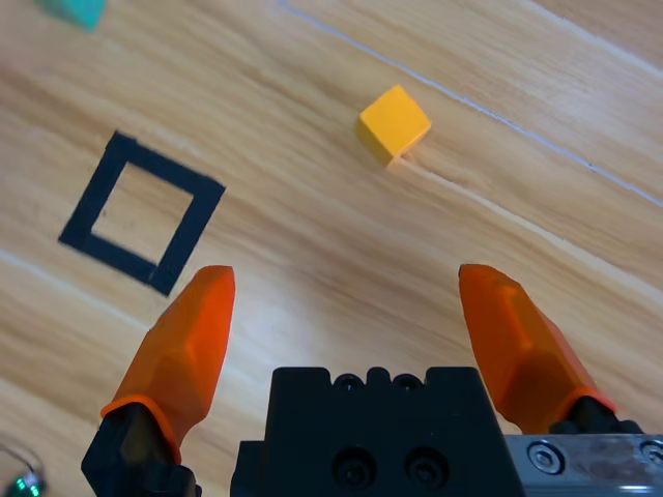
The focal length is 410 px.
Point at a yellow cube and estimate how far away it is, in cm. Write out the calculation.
Position in the image: (392, 124)
Opposite edges: (374, 103), (410, 147)
Size in the image = √((410 − 374)² + (147 − 103)²) = 57 px
Physical size ≈ 4.1 cm
Depth = focal length × physical size ÷ size in the image = 410 × 4.1 ÷ 57 = 29.5 cm
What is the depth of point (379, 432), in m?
0.070
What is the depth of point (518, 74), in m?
0.336
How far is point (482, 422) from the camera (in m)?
0.071
